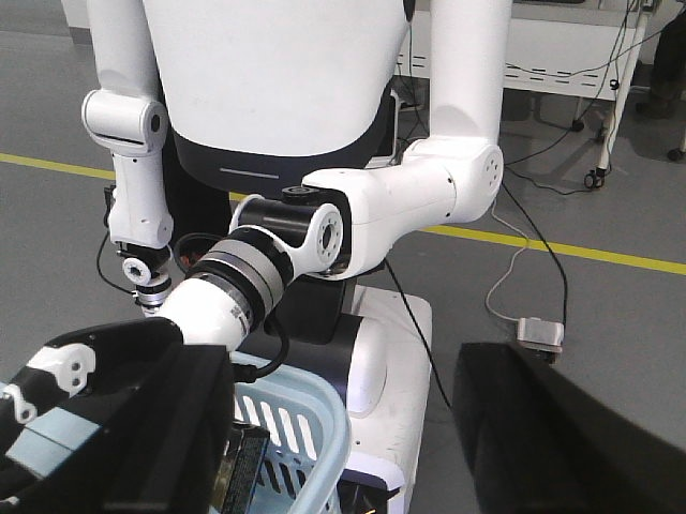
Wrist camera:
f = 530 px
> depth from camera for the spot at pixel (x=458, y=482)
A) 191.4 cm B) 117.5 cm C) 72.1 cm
B
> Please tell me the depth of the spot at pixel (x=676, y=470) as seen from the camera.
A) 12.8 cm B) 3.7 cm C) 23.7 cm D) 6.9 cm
D
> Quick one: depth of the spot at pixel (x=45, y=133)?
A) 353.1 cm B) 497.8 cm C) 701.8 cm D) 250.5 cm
D
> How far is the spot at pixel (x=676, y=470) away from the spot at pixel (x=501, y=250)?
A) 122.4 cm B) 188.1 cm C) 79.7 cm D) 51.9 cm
B
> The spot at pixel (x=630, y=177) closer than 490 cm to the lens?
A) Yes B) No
A
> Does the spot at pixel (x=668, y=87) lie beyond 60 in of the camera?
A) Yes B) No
A
